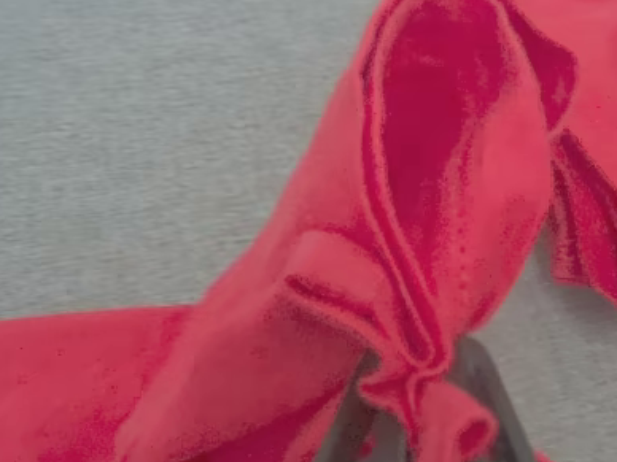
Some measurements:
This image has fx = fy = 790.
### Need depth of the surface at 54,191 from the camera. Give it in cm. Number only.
25.3

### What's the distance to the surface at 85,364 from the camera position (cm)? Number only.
21.2

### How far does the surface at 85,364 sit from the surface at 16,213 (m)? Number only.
0.059

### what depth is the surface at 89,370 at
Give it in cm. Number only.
21.1

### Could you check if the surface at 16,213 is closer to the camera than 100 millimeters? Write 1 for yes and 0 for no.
0

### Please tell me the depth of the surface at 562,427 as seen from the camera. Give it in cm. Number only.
20.3

